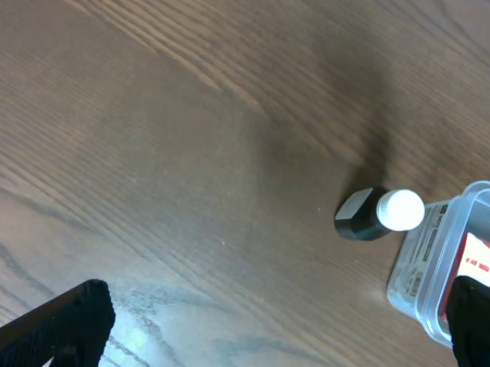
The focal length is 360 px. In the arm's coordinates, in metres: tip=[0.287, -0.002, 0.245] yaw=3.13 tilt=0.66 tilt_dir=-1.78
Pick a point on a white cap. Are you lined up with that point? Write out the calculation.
White cap: pixel (401, 204)
Going straight down, the gripper lands at: (230, 253)
Gap right in the image ~ 0.118 m
Gap up in the image ~ 0.041 m
Image right, in the arm's axes = (cos(yaw), sin(yaw)) = (cos(3.13), sin(3.13)) = (-1.000, 0.012)
Image up, in the arm's axes = (-sin(yaw), cos(yaw)) = (-0.012, -1.000)
Move = gap right * image right + gap up * image up = 0.118 * (-1.000, 0.012) + 0.041 * (-0.012, -1.000) = (-0.118, -0.040) m
New position = tip + move = (0.287, -0.002) + (-0.118, -0.040) = (0.169, -0.042) m
Length of the move = sqrt((-0.118)**2 + (-0.040)**2) = 0.125 m
Lined up (within 0.02 m)? 0.125 >= 0.02, so no
